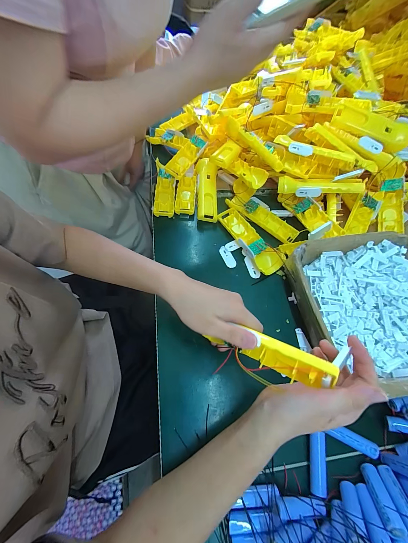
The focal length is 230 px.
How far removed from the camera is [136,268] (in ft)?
0.988

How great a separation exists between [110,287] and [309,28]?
2.732 ft

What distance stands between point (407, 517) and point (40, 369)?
423 millimetres

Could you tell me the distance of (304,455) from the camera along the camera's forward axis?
29.7 centimetres

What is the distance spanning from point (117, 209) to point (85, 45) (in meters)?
0.314

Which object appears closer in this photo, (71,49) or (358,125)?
(71,49)

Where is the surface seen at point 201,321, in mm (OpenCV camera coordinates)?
(-3, 57, 260)

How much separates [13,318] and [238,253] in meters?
0.353

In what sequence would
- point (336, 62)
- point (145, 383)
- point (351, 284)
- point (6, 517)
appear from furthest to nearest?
point (336, 62) → point (145, 383) → point (351, 284) → point (6, 517)

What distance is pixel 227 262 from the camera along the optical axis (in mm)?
437

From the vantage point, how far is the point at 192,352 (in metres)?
0.361

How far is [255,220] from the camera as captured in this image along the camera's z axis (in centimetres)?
47.4

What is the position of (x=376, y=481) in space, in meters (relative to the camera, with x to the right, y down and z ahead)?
(0.203, 0.248, 0.267)

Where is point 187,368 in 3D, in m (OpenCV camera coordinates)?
(-0.025, 0.149, 0.350)

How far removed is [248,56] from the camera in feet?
0.837

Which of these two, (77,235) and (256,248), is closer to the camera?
(77,235)

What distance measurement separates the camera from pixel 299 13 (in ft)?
0.775

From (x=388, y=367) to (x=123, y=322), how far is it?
44.1cm

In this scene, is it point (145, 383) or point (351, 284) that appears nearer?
point (351, 284)

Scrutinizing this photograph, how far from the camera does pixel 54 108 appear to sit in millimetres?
242

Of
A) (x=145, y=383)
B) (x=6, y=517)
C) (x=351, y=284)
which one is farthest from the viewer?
(x=145, y=383)

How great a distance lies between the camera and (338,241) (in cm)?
37.5

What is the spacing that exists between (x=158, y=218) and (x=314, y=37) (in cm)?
64.7
